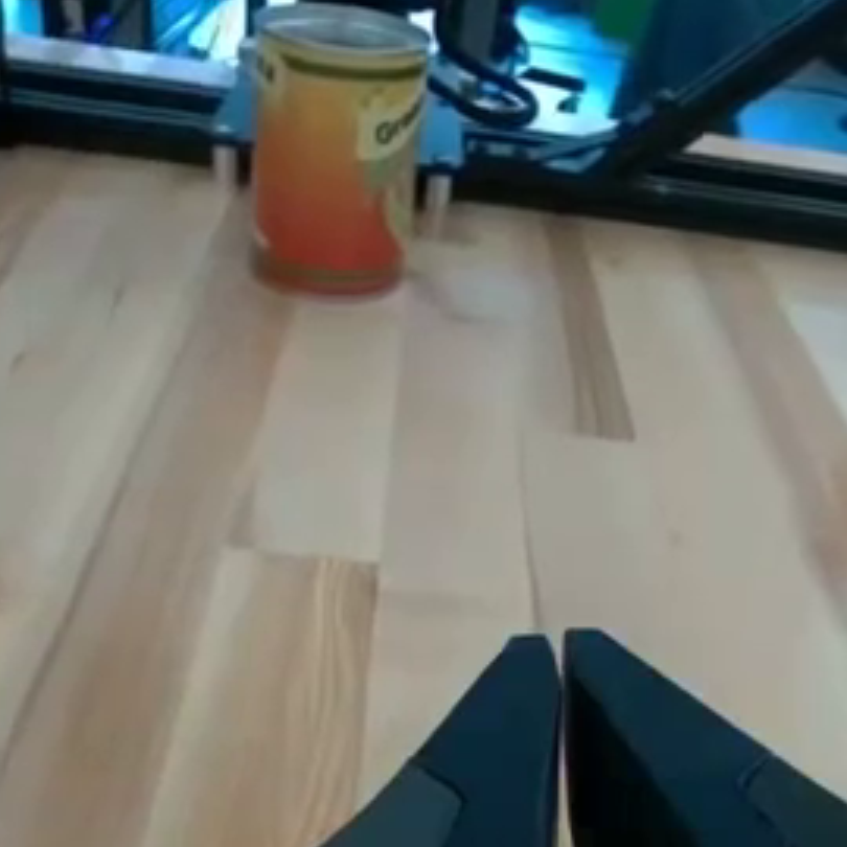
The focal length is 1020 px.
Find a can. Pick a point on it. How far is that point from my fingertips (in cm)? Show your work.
Where the fingertips would meet: pixel (555, 677), depth ≈ 11.0 cm
Can: pixel (343, 54), depth ≈ 36.0 cm
Ahead = object depth - fingertip depth = 36.0 - 11.0 = 25.0 cm
Right of the fingertips ≈ -5.2 cm
Down from the fingertips ≈ -17.7 cm
Distance = sqrt(ahead^2 + right^2 + down^2) = sqrt(25.0^2 + (-5.2)^2 + (-17.7)^2) = 31.1 cm
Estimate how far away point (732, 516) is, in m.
0.337
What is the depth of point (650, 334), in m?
0.437
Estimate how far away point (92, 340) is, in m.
0.367
